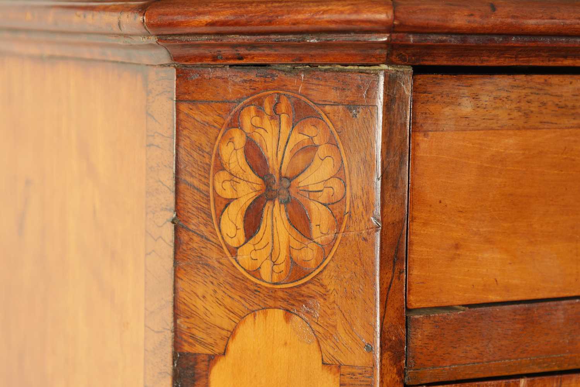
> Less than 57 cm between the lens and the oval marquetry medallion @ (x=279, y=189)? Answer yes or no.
yes
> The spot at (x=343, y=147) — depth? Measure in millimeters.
It's roughly 396 mm from the lens.
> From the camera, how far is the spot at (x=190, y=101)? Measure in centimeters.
Estimated at 40.7 cm.
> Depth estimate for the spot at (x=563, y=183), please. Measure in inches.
16.8 in or so.
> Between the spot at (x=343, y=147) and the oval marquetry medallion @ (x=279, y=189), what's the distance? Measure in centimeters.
The distance is about 3.3 cm.
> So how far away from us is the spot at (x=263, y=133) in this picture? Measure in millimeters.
Maybe 400 mm.
